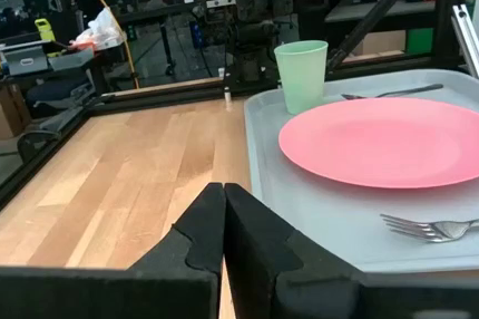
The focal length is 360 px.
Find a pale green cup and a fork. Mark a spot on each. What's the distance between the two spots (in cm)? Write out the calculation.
Pale green cup: at (301, 56), depth: about 54.2 cm
Fork: at (445, 231), depth: about 30.9 cm
Gap across the image: about 20.9 cm
Depth gap = 54.2 - 30.9 = 23.3 cm
Total distance = sqrt(gap across the image^2 + depth gap^2) = sqrt(20.9^2 + 23.3^2) = 31.3 cm
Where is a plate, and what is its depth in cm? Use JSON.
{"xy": [390, 143], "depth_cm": 45.5}
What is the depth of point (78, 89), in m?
3.05
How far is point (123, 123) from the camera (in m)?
0.73
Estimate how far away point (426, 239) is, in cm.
30.8
